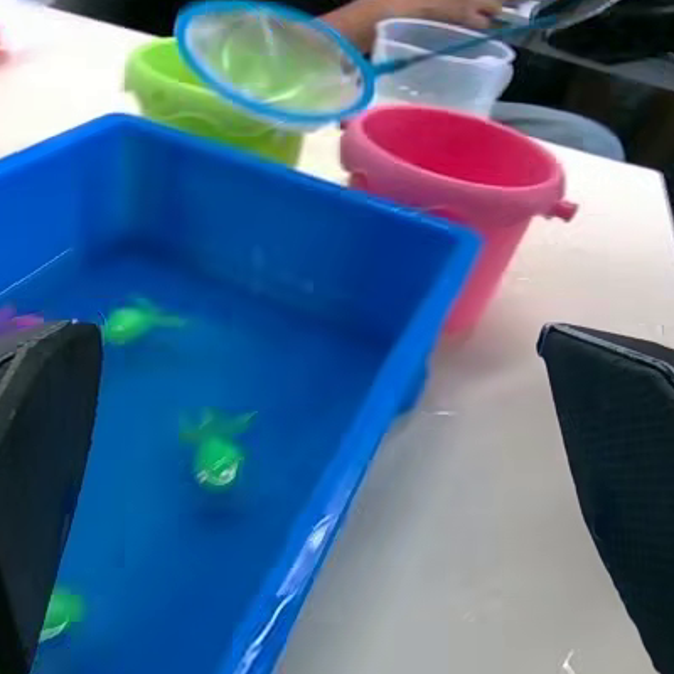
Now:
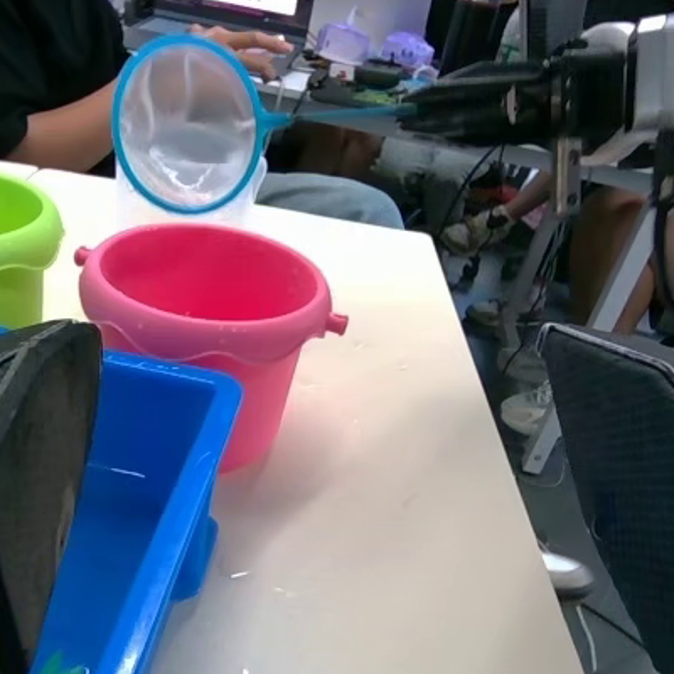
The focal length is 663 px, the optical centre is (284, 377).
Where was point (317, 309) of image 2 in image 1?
[550, 190]
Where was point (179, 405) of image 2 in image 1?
[418, 250]
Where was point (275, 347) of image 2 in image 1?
[507, 214]
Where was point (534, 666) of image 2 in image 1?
out of view
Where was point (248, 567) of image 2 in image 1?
[451, 409]
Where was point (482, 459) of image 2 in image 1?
out of view
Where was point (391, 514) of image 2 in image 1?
hidden
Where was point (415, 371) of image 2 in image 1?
[629, 286]
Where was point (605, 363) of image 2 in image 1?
on the gripper
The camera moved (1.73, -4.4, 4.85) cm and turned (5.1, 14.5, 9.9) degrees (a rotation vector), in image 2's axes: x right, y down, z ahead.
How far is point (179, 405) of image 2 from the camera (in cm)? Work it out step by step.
Same point in image 1: (418, 250)
Lens distortion: small
With the camera's turn undone = (418, 250) rotated by (-5.1, -14.5, -9.9) degrees = (230, 306)
Shift in y = 306 - 405 = -99 px
Pixels from centre = 306 - 377 = -71 px
Depth = (focal length * move down - pixels from centre * move ahead) / shift = (663 * (-4.4) - (-71) * 4.85) / (-99) = (-2917.2 - (-344.35)) / (-99) = -2572.85 / (-99) = 26.0 cm
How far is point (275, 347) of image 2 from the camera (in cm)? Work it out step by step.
Same point in image 1: (507, 214)
Lens distortion: small
With the camera's turn undone = (507, 214) rotated by (-5.1, -14.5, -9.9) degrees = (306, 262)
Shift in y = 262 - 347 = -85 px
Pixels from centre = 262 - 377 = -115 px
Depth = (focal length * move down - pixels from centre * move ahead) / shift = (663 * (-4.4) - (-115) * 4.85) / (-85) = (-2917.2 - (-557.75)) / (-85) = -2359.45 / (-85) = 27.8 cm
